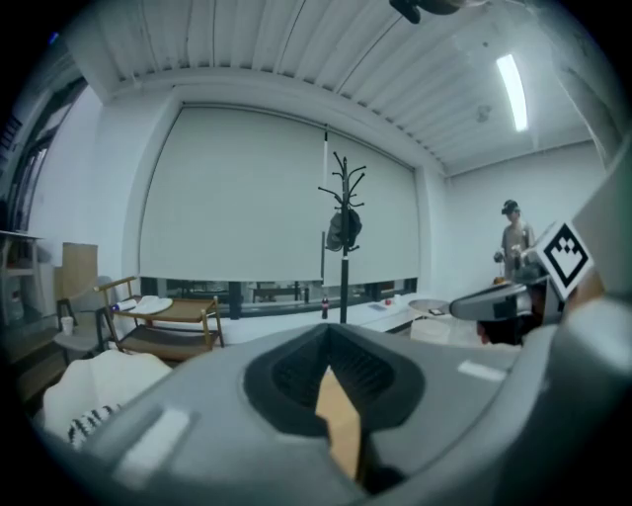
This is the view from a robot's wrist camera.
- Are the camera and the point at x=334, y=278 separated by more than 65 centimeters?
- yes
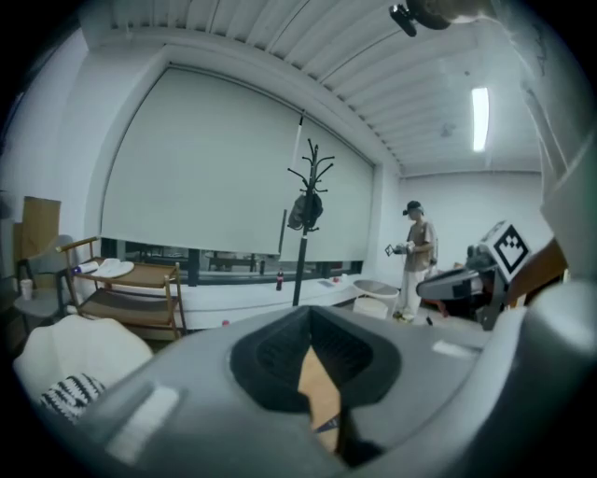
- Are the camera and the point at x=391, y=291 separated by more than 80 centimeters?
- yes
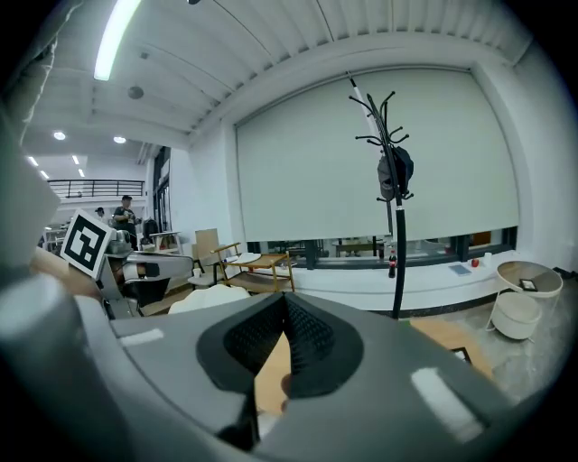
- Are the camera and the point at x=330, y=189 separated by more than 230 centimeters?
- no
